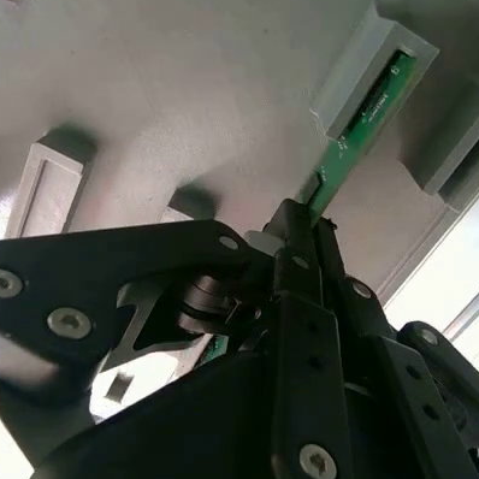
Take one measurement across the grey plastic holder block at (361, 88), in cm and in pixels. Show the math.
Actual size ≈ 3.5 cm
Opposite edges: (328, 136), (405, 28)
Size in the image = √((405 - 328)² + (136 - 28)²) = 133 px
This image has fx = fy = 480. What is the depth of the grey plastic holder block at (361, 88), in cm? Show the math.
Depth = focal length · actual size / size in the image = 480 · 3.5 / 133 = 12.6 cm
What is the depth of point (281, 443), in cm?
6.5
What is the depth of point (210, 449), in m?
0.068
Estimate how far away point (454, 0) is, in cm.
14.3
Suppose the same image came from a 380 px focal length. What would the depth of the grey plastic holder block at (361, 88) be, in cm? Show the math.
Depth = focal length · actual size / size in the image = 380 · 3.5 / 133 = 10.0 cm
